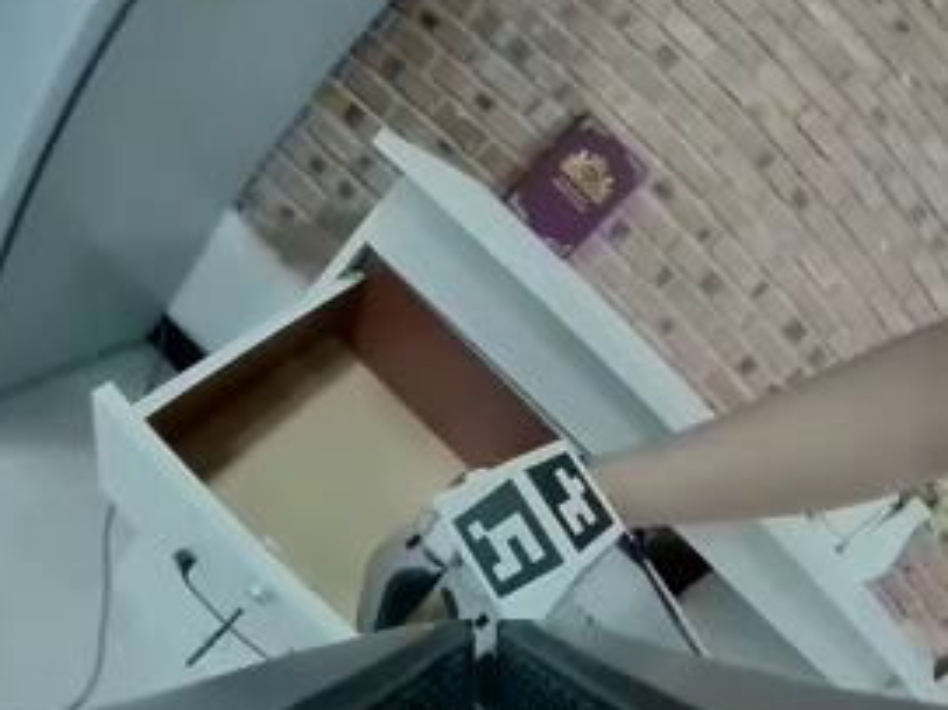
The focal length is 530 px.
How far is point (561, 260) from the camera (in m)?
0.928
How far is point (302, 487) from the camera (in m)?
0.466
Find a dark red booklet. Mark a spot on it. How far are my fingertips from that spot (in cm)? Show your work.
Where the fingertips would meet: pixel (511, 612), depth ~ 11.0 cm
Dark red booklet: pixel (582, 176), depth ~ 88.7 cm
Ahead = object depth - fingertip depth = 88.7 - 11.0 = 77.7 cm
Right of the fingertips ~ 18.0 cm
Down from the fingertips ~ -39.0 cm
Straight-line distance = sqrt(ahead**2 + right**2 + down**2) = sqrt(77.7**2 + 18.0**2 + (-39.0)**2) = 88.8 cm
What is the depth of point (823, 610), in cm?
43.9
